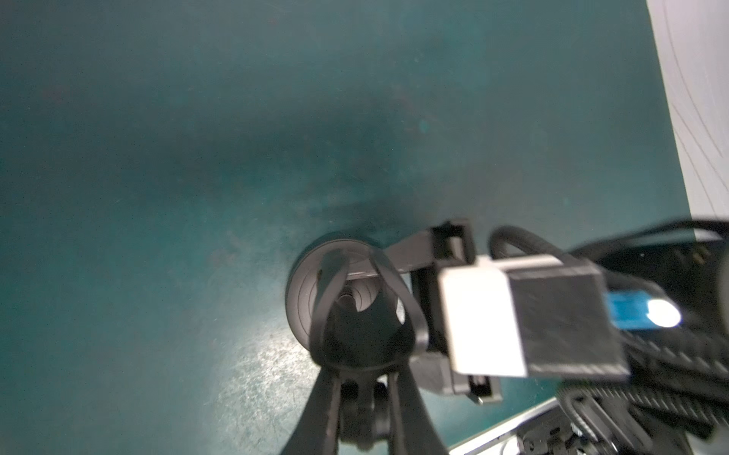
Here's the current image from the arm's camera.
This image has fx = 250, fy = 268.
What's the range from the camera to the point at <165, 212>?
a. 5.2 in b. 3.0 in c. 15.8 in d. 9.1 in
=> d.
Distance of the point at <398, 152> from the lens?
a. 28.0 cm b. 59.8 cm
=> a.
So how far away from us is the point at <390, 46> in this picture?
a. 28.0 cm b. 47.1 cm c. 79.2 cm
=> a.
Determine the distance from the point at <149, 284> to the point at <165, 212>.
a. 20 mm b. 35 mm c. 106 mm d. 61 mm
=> d.
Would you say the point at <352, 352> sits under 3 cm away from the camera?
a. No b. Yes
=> a.
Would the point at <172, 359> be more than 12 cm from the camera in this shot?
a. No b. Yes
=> b.
